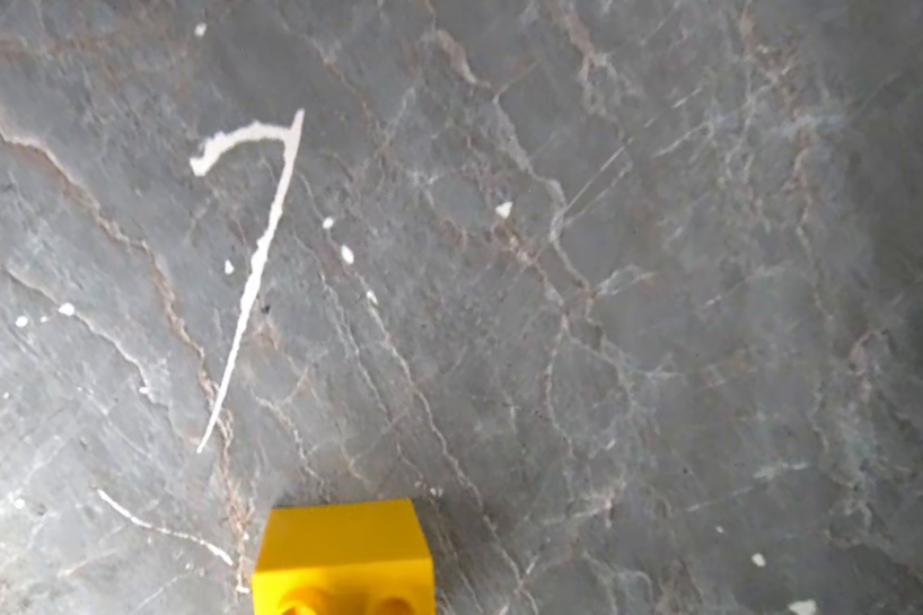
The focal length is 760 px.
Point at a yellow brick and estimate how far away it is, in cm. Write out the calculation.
Position in the image: (344, 546)
Endpoints: (255, 569), (432, 561)
Size in pixels = sqrt((432 - 255)^2 + (569 - 561)^2) = 177 px
True size ≈ 3.1 cm
Depth = focal length * true size / size in pixels = 760 * 3.1 / 177 = 13.3 cm
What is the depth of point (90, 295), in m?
0.157
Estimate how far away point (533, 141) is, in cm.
15.6
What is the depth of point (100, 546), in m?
0.166
